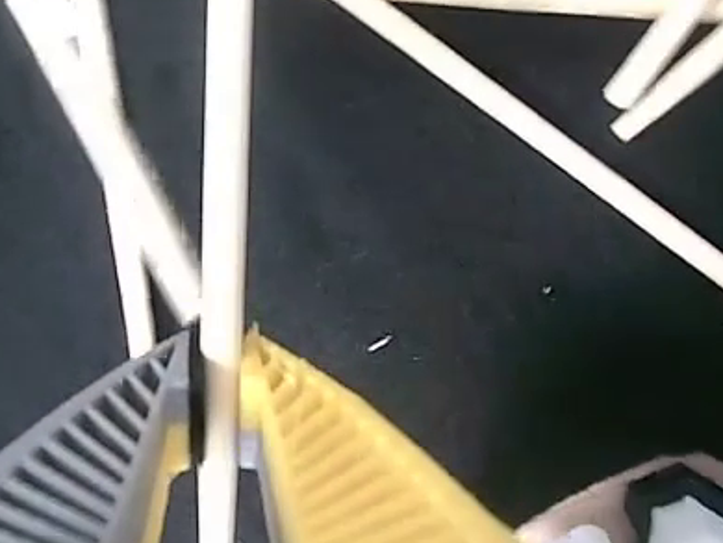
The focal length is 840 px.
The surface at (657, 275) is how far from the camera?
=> 19.5 cm
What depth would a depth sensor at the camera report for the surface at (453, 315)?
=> 19.9 cm
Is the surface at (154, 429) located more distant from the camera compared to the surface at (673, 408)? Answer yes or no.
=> no
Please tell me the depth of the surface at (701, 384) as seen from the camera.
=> 20.3 cm
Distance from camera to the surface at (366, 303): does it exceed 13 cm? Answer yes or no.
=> yes
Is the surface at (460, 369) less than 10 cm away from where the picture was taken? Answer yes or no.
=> no
